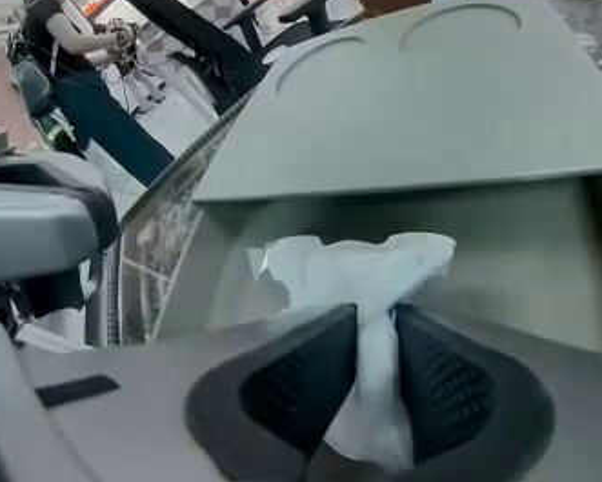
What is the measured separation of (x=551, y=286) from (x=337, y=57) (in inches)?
7.90

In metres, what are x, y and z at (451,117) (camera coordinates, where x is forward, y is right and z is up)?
(0.095, 0.063, 0.051)

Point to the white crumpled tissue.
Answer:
(348, 270)

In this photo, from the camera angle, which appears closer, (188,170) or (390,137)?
(390,137)

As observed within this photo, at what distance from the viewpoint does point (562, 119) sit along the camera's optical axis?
2.51 inches

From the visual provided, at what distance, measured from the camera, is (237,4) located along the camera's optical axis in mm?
1114

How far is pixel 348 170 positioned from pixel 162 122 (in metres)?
4.09

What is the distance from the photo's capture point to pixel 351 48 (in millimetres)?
168

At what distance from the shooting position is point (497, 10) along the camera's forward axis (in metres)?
0.10

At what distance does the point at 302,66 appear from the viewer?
19.5cm

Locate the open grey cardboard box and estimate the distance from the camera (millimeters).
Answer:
[548,241], 96 millimeters

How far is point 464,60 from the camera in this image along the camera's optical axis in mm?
102

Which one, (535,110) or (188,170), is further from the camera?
(188,170)

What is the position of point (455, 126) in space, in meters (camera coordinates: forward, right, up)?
(0.093, 0.062, 0.046)

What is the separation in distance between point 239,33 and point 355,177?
4.432ft

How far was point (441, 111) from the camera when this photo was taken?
10.0 cm

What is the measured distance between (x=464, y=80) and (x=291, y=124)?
0.11 metres

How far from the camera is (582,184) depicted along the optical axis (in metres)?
0.09

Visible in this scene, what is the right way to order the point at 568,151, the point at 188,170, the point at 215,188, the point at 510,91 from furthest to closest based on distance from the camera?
the point at 188,170 > the point at 215,188 > the point at 510,91 > the point at 568,151
